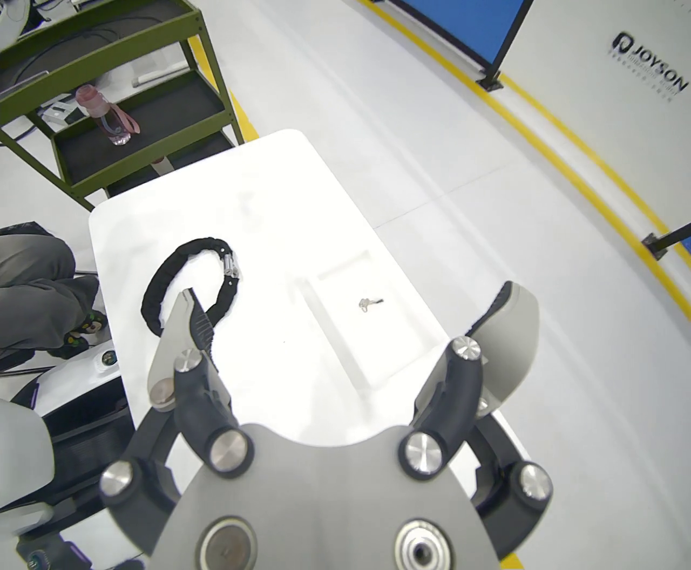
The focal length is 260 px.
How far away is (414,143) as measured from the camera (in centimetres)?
152.5

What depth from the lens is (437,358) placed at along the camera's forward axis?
0.485 m

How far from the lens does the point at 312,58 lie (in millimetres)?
1828

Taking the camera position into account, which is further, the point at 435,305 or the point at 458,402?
the point at 435,305

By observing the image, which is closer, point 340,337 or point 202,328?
point 202,328

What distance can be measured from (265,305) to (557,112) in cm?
227.6

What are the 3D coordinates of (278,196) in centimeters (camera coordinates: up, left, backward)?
(19.5, 13.8, -63.6)

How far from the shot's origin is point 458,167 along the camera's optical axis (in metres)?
1.467

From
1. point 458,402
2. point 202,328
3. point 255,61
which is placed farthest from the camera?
point 255,61

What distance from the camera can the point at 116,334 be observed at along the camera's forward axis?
0.510 m

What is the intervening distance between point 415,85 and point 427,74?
186 mm

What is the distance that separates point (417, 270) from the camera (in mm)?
1224

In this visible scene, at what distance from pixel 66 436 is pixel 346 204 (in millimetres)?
1019

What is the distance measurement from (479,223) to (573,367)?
0.797 metres

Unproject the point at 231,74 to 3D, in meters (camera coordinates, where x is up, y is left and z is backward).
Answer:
(1.424, 0.719, -1.747)

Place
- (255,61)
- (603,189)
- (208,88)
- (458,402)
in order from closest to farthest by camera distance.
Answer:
(458,402), (208,88), (603,189), (255,61)

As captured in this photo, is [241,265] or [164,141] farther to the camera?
[164,141]

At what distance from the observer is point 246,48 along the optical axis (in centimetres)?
187.0

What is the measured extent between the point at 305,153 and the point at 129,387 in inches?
26.00

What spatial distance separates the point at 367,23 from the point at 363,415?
287.4 centimetres

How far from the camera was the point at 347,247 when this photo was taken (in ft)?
1.915

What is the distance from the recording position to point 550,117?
63.80 inches

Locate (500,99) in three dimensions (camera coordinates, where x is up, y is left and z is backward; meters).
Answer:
(1.258, -1.191, -1.711)
